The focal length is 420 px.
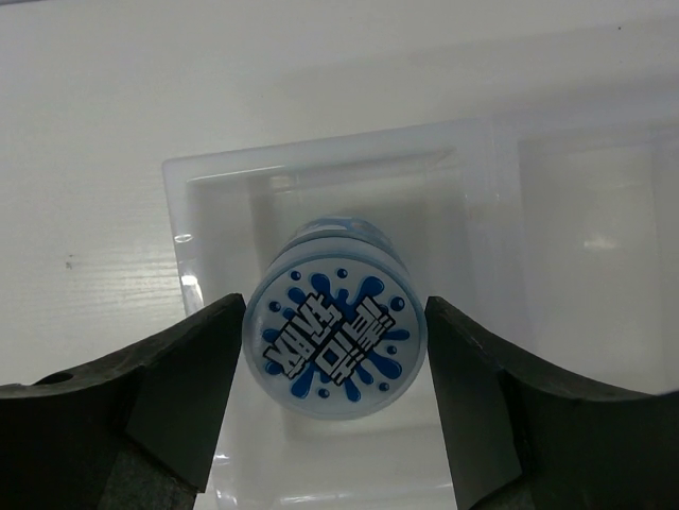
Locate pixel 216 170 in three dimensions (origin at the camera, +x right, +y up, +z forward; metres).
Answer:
(-0.051, 0.031, 0.161)

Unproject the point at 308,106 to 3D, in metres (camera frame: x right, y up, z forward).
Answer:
(-0.022, 0.080, 0.228)

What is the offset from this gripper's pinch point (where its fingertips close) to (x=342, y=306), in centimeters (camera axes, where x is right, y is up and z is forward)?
(0.4, 0.2, -1.8)

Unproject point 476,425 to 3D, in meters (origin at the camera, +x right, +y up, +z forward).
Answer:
(0.027, -0.036, 0.087)

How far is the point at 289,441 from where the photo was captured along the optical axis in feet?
0.774

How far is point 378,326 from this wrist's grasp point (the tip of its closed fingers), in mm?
23

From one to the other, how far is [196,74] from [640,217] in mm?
255

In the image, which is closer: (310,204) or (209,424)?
(209,424)

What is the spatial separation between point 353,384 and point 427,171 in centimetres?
13.2

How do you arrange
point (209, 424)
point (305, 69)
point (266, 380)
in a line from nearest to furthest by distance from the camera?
point (209, 424), point (266, 380), point (305, 69)

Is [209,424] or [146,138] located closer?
[209,424]

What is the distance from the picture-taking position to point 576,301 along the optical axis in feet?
0.753

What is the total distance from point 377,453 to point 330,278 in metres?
0.156

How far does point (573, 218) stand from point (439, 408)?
6.08 inches

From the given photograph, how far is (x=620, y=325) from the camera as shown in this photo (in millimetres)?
230

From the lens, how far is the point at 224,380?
12.7 centimetres

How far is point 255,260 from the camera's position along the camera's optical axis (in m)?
0.233

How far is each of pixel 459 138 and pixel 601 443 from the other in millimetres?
119

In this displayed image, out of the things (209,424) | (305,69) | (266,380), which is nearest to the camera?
(209,424)

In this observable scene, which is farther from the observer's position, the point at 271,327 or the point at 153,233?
the point at 153,233

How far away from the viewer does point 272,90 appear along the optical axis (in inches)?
8.98

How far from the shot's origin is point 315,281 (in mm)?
129

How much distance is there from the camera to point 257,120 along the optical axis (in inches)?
9.03

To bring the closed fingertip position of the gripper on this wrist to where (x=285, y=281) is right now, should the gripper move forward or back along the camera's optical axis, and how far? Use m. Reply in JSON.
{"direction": "back", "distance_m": 0.020}

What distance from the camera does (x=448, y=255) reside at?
229mm

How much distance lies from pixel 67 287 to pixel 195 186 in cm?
13.9

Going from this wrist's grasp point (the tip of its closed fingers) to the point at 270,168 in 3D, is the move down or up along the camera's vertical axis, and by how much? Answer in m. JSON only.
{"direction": "up", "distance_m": 0.051}
